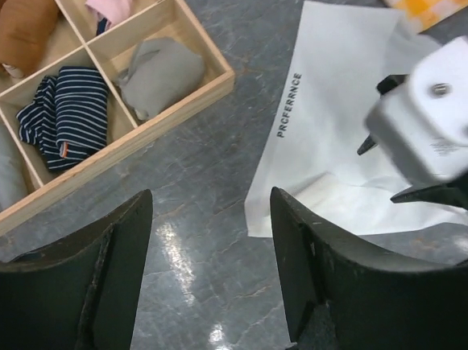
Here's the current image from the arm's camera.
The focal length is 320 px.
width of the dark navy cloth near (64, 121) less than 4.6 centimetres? no
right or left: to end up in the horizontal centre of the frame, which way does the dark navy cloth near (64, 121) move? right
